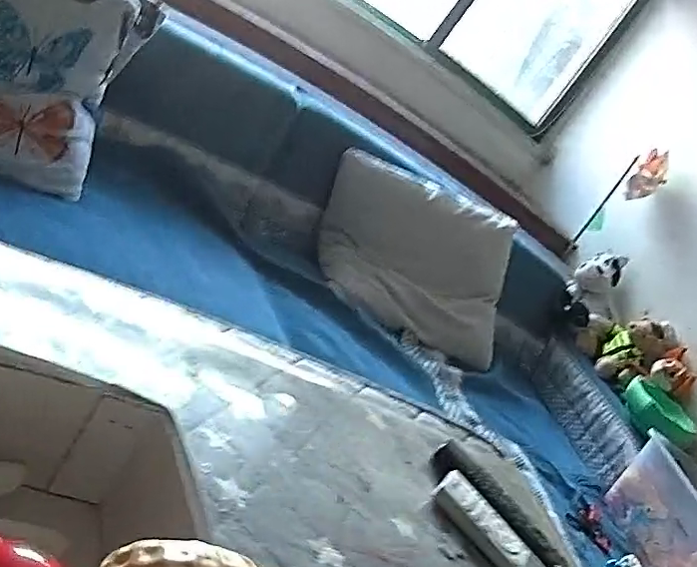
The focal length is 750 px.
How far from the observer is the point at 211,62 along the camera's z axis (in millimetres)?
1746

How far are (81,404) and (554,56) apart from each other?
3097mm

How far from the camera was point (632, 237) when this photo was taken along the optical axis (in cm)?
259.1

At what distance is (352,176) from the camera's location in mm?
1980

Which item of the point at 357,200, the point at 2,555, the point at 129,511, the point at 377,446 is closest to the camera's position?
the point at 2,555

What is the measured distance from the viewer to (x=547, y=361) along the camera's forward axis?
2.386 metres

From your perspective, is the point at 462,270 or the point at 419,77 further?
the point at 419,77

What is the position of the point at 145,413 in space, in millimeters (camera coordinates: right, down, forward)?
(-90, 57, 315)

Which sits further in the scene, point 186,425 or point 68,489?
point 186,425

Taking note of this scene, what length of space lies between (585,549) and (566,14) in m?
2.244

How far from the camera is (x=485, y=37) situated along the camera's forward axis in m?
2.902

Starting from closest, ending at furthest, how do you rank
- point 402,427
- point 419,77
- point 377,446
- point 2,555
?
point 2,555 < point 377,446 < point 402,427 < point 419,77

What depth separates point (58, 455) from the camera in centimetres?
30.8

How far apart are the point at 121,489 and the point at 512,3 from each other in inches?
115.74

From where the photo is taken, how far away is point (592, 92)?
3010 mm

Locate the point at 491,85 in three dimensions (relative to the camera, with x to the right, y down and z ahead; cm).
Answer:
(61.5, -84.2, 300.6)

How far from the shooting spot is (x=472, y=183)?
263.3 cm

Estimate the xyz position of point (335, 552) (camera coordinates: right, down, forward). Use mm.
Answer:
(-5, 164, 436)

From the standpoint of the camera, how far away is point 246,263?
1668 mm

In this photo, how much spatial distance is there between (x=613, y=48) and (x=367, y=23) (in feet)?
3.889

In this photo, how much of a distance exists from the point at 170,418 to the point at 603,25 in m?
3.193

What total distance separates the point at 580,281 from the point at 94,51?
1783mm

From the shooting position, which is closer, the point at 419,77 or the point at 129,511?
the point at 129,511
